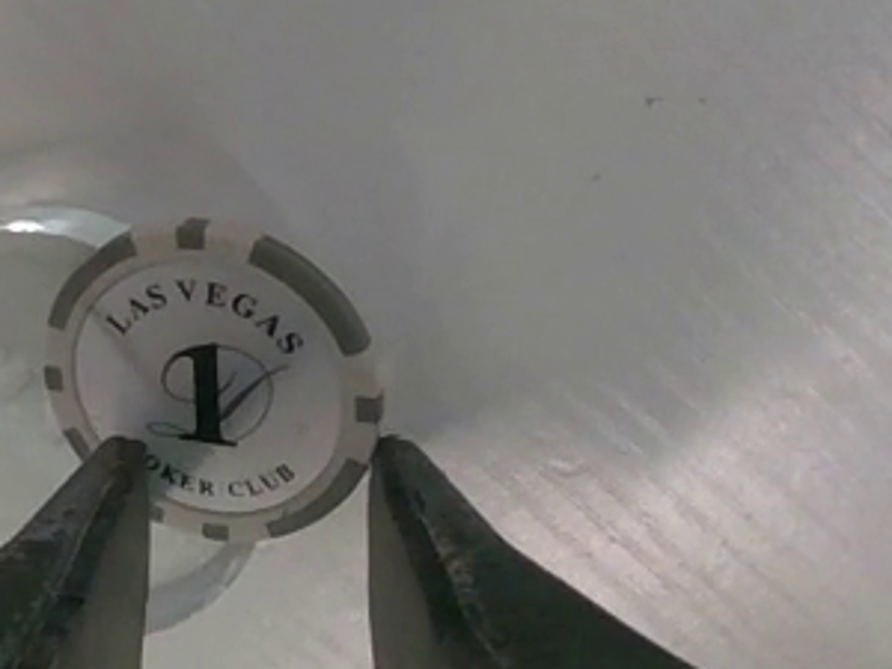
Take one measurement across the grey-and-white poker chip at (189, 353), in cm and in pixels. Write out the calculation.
True size ≈ 4.0 cm
Edge pixels: (84, 265), (350, 488)
Size in pixels = √((350 − 84)² + (488 − 265)²) = 347 px
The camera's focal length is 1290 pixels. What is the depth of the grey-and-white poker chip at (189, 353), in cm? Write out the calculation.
Distance = focal length × true size / size in pixels = 1290 × 4.0 / 347 = 14.9 cm
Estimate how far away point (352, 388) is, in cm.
14.4
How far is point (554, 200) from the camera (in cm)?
14.2
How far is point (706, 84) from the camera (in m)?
0.13
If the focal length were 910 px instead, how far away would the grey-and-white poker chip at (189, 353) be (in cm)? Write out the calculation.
Distance = focal length × true size / size in pixels = 910 × 4.0 / 347 = 10.5 cm
